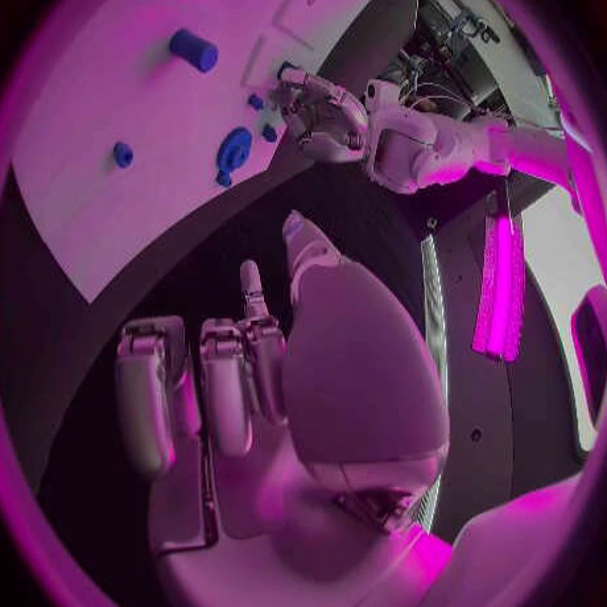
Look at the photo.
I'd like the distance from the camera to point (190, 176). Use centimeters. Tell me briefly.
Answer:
The depth of point (190, 176) is 17.7cm.
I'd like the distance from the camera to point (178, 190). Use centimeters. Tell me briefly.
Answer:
The depth of point (178, 190) is 17.4cm.
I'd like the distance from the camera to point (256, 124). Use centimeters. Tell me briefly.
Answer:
The depth of point (256, 124) is 21.3cm.
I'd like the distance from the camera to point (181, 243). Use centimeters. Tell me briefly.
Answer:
The depth of point (181, 243) is 27.2cm.
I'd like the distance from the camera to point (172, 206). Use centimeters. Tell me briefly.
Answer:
The depth of point (172, 206) is 18.1cm.
